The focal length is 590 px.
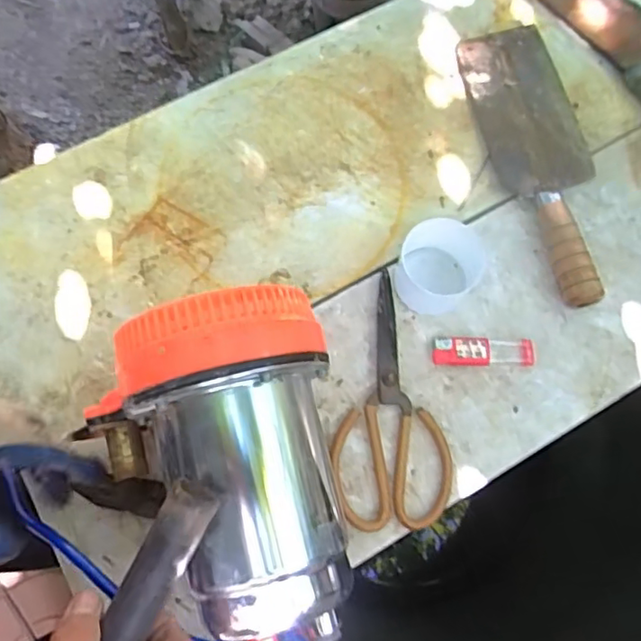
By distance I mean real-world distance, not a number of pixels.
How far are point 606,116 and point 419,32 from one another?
204 mm

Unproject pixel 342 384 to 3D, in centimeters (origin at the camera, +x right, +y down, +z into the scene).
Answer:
(1.8, 5.3, 48.7)

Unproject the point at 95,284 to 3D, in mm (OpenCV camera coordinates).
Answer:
(-192, -30, 503)

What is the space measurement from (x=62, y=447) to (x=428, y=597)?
82.3 centimetres

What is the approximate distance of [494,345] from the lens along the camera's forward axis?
496 millimetres

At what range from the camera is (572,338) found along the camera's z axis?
0.51 m

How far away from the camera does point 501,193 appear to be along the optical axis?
547 mm

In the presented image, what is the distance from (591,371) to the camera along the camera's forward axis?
49.6 centimetres

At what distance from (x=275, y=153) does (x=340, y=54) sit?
13.4 cm

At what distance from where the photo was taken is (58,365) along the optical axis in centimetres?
48.4

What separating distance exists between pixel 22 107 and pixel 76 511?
1159 mm

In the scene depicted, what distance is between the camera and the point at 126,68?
1.34 meters

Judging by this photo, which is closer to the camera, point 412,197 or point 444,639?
point 412,197

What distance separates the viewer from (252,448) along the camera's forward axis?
356 millimetres

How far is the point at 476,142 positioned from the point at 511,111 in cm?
4.5

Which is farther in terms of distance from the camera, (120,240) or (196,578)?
(120,240)

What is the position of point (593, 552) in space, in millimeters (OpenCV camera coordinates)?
(421, 358, 908)

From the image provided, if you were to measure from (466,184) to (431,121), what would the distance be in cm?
7.6

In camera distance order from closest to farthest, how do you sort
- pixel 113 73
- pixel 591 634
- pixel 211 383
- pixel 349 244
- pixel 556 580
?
1. pixel 211 383
2. pixel 349 244
3. pixel 591 634
4. pixel 556 580
5. pixel 113 73

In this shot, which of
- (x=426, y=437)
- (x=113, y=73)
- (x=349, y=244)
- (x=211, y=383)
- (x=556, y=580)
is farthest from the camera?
(x=113, y=73)

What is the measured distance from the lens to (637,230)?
1.780 feet

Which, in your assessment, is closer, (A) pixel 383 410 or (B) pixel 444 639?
(A) pixel 383 410

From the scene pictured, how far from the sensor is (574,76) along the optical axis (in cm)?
59.1
